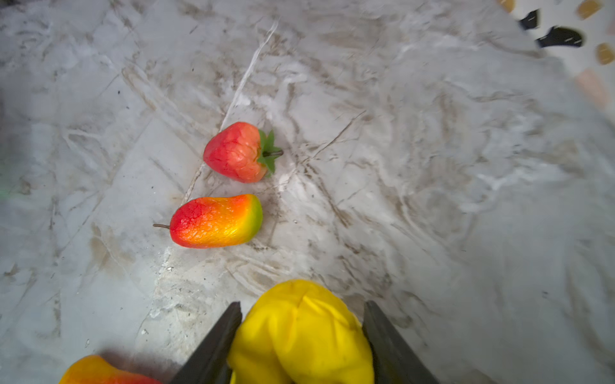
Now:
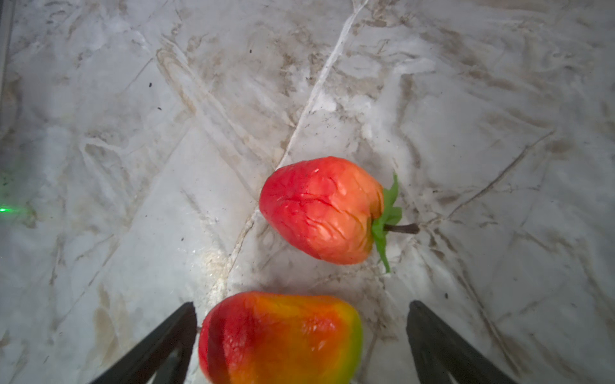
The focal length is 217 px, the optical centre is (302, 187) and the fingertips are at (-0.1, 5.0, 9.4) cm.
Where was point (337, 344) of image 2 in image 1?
[245, 207]
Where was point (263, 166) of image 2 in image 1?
[205, 139]
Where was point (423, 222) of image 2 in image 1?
[300, 161]
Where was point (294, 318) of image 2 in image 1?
[223, 201]
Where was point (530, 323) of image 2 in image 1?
[352, 202]
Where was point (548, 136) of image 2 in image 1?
[363, 113]
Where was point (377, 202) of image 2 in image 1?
[261, 140]
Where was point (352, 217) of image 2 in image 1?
[248, 147]
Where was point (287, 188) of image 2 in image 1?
[217, 142]
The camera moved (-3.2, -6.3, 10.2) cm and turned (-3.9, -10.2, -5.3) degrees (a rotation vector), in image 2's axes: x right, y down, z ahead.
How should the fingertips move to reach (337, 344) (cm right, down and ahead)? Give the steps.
In image 1: (245, 207)
Lens distortion: small
Corrected for the turn = (245, 207) rotated by (3.9, 10.2, 5.3) degrees = (284, 188)
Parallax in y = 188 - 344 = -156 px
Pixels from centre = 188 - 187 = 1 px
Depth = (focal length * move down - pixels from centre * move ahead) / parallax = (217 * (-6.3) - 1 * 10.2) / (-156) = (-1367.1 - 10.2) / (-156) = -1377.3 / (-156) = 8.8 cm
Right of the camera: about 1.5 cm
Down from the camera: about 6.0 cm
From the fingertips = (right, down, depth) - fingertips = (1.5, 6.0, 8.8) - (-0.1, 5.0, 9.4) = (1.6, 1.0, -0.6) cm
Between the fingers? yes
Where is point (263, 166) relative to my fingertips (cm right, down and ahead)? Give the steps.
In image 1: (205, 139)
Lens distortion: small
Corrected for the turn = (205, 139) rotated by (3.9, 10.2, 5.3) degrees = (252, 120)
Parallax in y = 120 - 166 = -46 px
Pixels from centre = 120 - 187 = -67 px
Depth = (focal length * move down - pixels from centre * move ahead) / parallax = (217 * (-6.3) - (-67) * 10.2) / (-46) = (-1367.1 - (-683.4)) / (-46) = -683.7 / (-46) = 14.9 cm
Right of the camera = (x - centre x) * depth / focal length = (263 - 302) * 14.9 / 217 = -2.7 cm
Down from the camera = (y - centre y) * depth / focal length = (166 - 187) * 14.9 / 217 = -1.4 cm
From the fingertips = (right, down, depth) - fingertips = (-2.7, -1.4, 14.9) - (-0.1, 5.0, 9.4) = (-2.6, -6.4, 5.5) cm
Between the fingers? no
